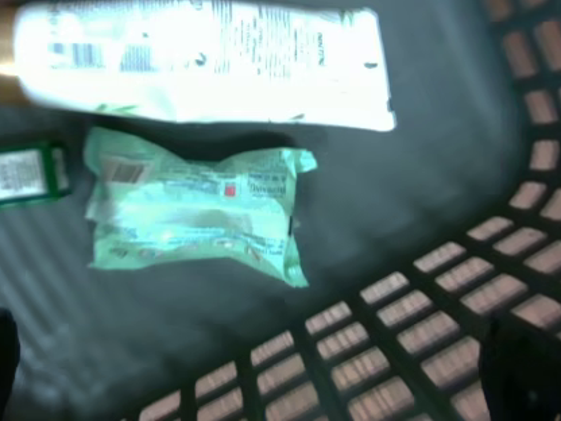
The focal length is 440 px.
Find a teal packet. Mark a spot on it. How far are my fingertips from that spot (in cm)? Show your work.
Where the fingertips would meet: pixel (238, 334), depth ≈ 9.5 cm
Teal packet: pixel (177, 209), depth ≈ 22.2 cm
Forward = object depth - fingertip depth = 22.2 - 9.5 = 12.7 cm
Right of the fingertips ≈ -3.2 cm
Down from the fingertips ≈ -1.8 cm
Straight-line distance = √(forward² + right² + down²) = √(12.7² + (-3.2)² + (-1.8)²) = 13.2 cm
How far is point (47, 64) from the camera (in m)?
0.202
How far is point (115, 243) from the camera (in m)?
0.232
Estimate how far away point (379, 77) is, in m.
0.232
